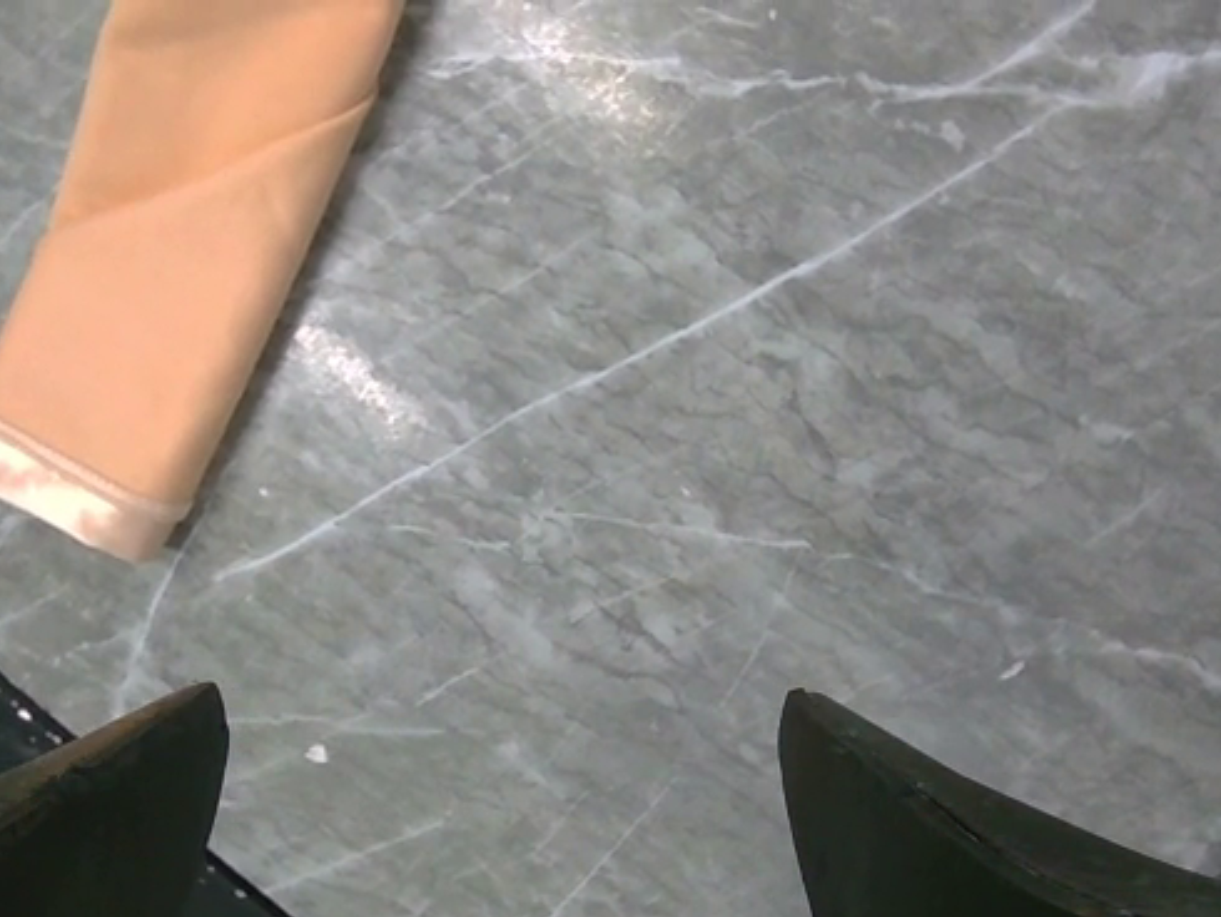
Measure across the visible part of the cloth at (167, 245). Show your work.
True size ≈ 8.6 cm
Edge pixels: (52, 205), (287, 288)
Apparent size = sqrt((287 - 52)^2 + (288 - 205)^2) = 249 px
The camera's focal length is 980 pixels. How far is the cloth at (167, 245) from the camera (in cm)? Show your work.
Depth = focal length * true size / apparent size = 980 * 8.6 / 249 = 33.8 cm
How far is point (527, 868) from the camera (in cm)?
39.5
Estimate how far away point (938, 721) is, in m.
0.35
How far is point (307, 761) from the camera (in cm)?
40.1
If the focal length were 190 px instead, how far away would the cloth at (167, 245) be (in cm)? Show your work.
Depth = focal length * true size / apparent size = 190 * 8.6 / 249 = 6.6 cm
